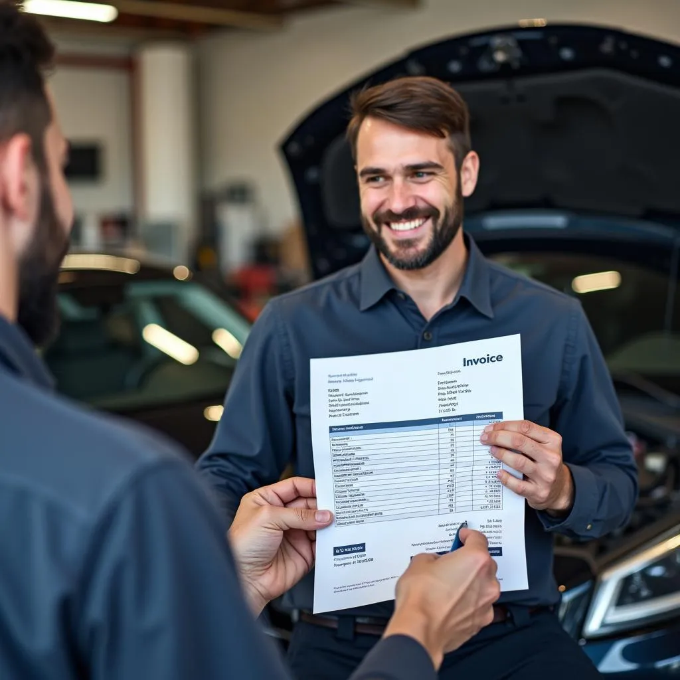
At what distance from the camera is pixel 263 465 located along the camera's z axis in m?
1.86

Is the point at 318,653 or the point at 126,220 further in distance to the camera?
the point at 126,220

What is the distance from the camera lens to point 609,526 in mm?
1841

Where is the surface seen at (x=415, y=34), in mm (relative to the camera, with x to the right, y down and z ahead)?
(949, -3852, 12023)

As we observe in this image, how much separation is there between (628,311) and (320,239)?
1.44 meters

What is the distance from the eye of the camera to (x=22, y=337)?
2.81ft

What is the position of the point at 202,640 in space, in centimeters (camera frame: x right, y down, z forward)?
(-11, 24, 76)

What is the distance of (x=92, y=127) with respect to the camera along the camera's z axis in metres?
15.9

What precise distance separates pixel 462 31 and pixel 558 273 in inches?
327

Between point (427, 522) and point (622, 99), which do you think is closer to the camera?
point (427, 522)

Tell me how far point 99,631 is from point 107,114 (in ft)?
53.2

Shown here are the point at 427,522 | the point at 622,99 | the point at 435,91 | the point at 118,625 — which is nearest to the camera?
the point at 118,625

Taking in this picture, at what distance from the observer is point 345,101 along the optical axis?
2.22m

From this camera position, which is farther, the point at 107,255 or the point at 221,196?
the point at 221,196

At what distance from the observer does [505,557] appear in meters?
1.62

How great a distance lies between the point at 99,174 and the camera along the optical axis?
1590cm

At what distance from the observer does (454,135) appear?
6.38 feet

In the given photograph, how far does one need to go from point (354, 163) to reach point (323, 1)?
11484 millimetres

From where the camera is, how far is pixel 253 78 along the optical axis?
1470 centimetres

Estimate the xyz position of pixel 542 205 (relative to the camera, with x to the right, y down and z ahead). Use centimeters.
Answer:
(59, -39, 276)

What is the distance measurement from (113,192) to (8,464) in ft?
52.9

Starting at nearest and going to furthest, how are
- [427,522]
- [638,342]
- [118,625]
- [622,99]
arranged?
[118,625]
[427,522]
[622,99]
[638,342]

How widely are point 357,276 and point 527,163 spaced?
0.84 m
